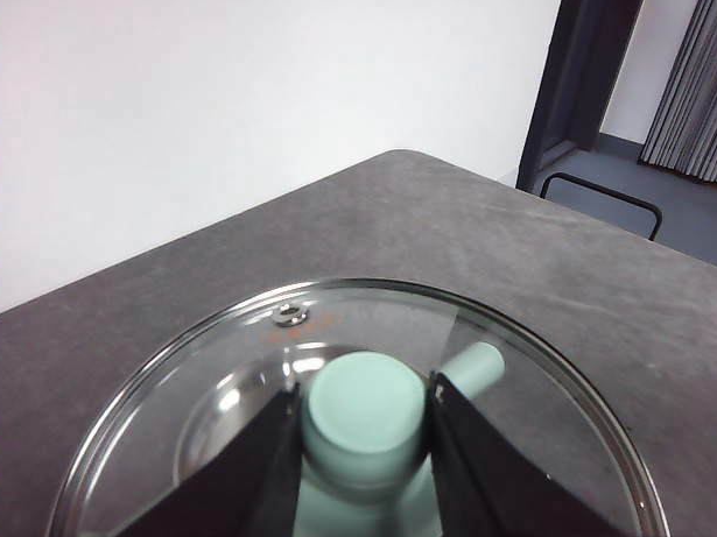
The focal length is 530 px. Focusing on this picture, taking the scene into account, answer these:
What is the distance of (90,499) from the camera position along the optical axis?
0.14 m

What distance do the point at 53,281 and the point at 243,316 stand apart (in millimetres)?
479

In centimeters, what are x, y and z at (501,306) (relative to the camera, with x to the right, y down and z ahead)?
(16.8, 4.5, 61.8)

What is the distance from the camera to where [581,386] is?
16.3cm

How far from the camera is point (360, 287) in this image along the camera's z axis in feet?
0.66

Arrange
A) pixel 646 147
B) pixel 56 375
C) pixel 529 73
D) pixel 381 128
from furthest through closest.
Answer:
pixel 646 147
pixel 529 73
pixel 381 128
pixel 56 375

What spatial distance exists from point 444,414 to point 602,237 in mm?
755

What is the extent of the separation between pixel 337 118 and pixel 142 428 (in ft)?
2.33

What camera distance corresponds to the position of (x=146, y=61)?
0.55 meters

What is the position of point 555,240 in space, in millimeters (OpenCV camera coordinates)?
(280, -40, 751)

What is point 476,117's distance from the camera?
1172mm

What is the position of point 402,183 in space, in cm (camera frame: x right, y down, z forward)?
(7.2, -13.8, 85.6)

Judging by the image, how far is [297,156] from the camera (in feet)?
2.57

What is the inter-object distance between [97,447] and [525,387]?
43.1cm

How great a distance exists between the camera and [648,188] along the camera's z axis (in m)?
2.86

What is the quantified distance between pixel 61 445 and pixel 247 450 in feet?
1.35

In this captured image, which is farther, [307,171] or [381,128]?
[381,128]

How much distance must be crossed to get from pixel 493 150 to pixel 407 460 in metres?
1.31

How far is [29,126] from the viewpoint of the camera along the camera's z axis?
490 mm

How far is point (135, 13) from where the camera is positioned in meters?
0.52

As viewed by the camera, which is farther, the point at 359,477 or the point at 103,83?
the point at 103,83

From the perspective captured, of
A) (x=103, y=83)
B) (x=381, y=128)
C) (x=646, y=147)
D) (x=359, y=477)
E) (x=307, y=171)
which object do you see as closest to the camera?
(x=359, y=477)

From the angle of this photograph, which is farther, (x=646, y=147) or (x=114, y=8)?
(x=646, y=147)
